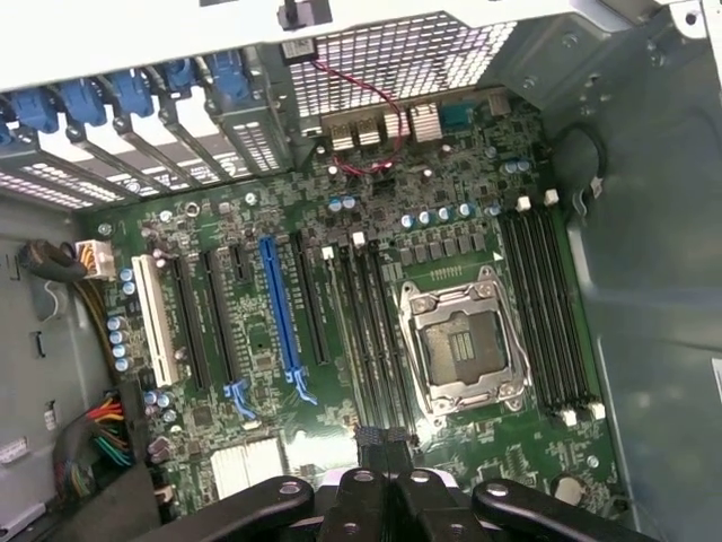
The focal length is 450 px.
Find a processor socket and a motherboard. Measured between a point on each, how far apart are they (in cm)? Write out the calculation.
Processor socket: pixel (467, 355), depth ≈ 30.9 cm
Motherboard: pixel (297, 309), depth ≈ 30.7 cm
Gap across the image ≈ 12.2 cm
Depth gap = 30.9 - 30.7 = 0.2 cm
Straight-line distance = √(gap across the image² + depth gap²) = √(12.2² + 0.2²) = 12.2 cm
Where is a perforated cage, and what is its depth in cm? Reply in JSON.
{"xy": [414, 57], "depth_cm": 22.6}
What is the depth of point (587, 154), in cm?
27.6
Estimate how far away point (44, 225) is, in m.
0.27
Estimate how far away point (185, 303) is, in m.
0.29
